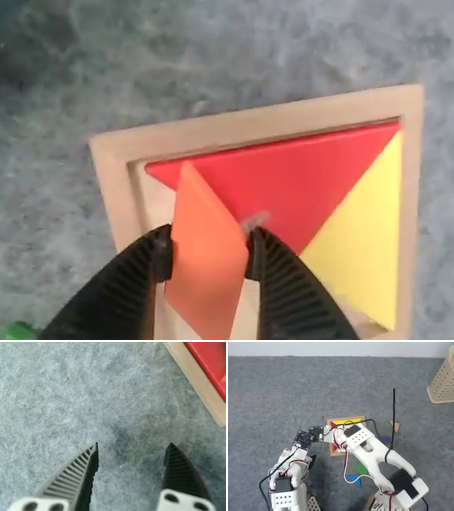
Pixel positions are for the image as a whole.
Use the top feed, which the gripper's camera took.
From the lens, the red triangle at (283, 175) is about 6 inches away.
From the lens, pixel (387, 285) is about 7 inches away.
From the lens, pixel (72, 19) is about 5 inches away.
